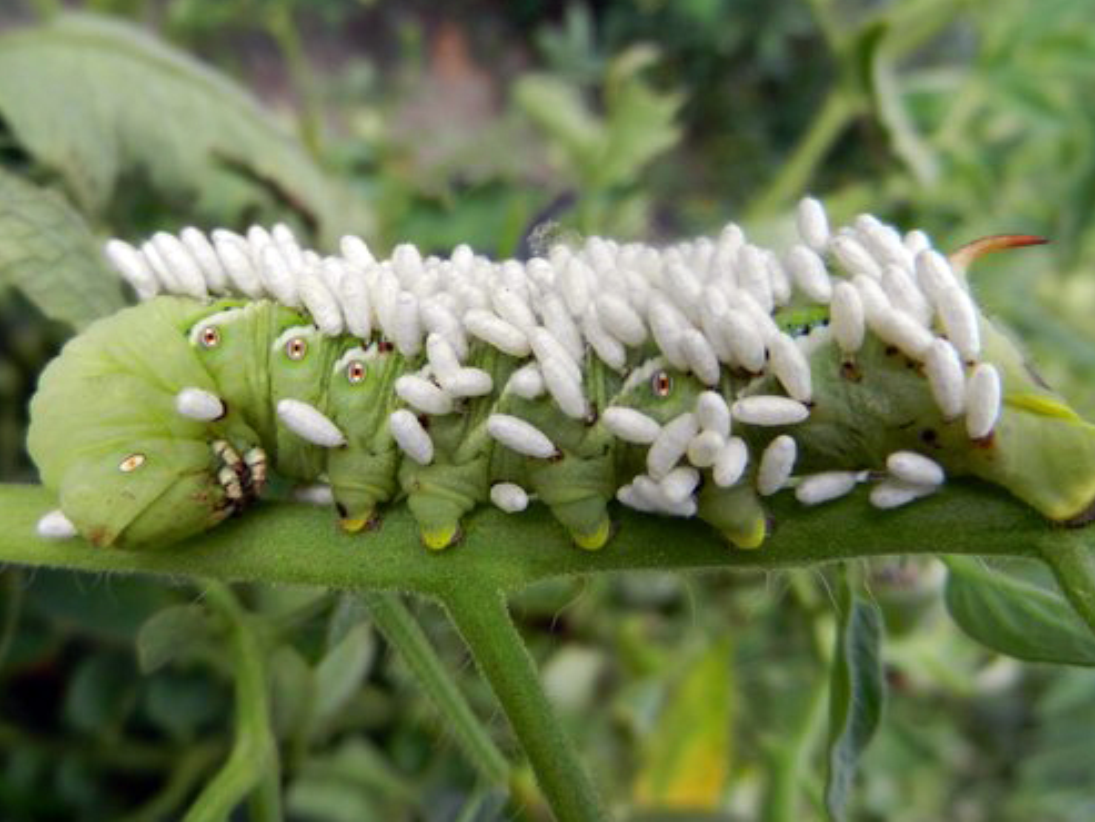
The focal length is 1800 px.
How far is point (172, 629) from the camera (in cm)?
13.3
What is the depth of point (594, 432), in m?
0.123
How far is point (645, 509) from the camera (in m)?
0.121
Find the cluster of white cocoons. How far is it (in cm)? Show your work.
Location: (614, 325)
Edge pixels: (114, 265), (993, 372)
Span in pixels = √((993 - 114)² + (372 - 265)²) = 885 px
Physical span ≈ 6.0 cm
Distance from the camera = focal length × physical span / span in pixels = 1800 × 6.0 / 885 = 12.2 cm
